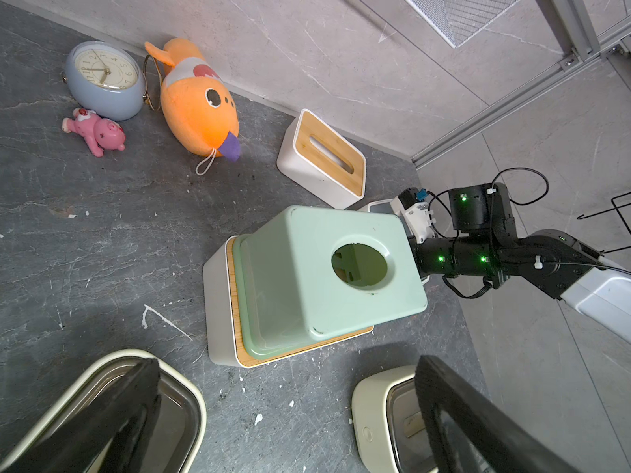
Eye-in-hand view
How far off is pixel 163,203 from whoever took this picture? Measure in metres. 0.344 metres
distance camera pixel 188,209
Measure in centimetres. 36.4 centimetres
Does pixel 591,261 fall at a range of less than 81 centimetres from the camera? Yes
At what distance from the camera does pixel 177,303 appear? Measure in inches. 12.5 inches
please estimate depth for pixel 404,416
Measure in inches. 15.9 inches
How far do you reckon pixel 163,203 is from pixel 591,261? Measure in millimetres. 516 millimetres
